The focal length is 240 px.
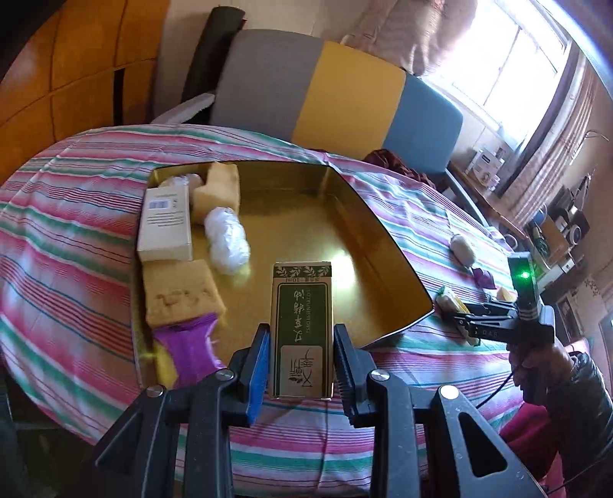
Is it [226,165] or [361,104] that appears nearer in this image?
[226,165]

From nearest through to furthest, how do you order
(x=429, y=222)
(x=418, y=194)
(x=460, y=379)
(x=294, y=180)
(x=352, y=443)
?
(x=352, y=443)
(x=460, y=379)
(x=294, y=180)
(x=429, y=222)
(x=418, y=194)

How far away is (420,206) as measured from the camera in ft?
1.65

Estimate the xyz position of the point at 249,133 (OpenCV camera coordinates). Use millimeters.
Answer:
(-114, -298, 453)

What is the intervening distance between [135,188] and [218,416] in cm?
37.1

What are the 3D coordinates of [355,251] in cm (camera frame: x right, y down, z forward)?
(7.5, -2.2, 32.0)

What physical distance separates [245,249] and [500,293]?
0.53 m

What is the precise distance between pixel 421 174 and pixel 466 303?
0.60 meters

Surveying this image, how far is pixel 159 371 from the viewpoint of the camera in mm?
157

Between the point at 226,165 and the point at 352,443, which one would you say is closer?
the point at 352,443

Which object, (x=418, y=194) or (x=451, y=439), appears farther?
(x=418, y=194)

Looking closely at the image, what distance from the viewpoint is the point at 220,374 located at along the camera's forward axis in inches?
2.92

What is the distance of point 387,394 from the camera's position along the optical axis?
6.3cm

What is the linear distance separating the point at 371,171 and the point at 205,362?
561 millimetres

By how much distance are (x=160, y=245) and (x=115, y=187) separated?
0.23 m

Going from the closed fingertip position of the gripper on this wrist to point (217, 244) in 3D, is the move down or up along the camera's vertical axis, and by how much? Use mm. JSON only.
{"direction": "up", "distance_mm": 58}

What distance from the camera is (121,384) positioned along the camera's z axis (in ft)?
0.46

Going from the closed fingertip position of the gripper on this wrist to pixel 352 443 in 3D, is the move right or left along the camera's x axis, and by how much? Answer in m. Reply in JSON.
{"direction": "right", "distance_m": 0.046}

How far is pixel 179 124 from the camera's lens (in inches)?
16.33

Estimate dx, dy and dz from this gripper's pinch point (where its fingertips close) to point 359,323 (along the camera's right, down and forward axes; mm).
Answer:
(65, 28, 123)

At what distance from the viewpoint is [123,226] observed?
0.792 feet

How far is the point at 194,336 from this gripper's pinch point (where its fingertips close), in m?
0.09

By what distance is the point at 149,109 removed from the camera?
0.89 m

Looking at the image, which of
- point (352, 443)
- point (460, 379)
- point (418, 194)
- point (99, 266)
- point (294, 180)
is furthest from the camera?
point (418, 194)

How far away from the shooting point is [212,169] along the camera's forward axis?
26.5cm

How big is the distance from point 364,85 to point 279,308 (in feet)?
3.35

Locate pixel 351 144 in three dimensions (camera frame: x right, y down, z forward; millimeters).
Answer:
(216, -527, 901)
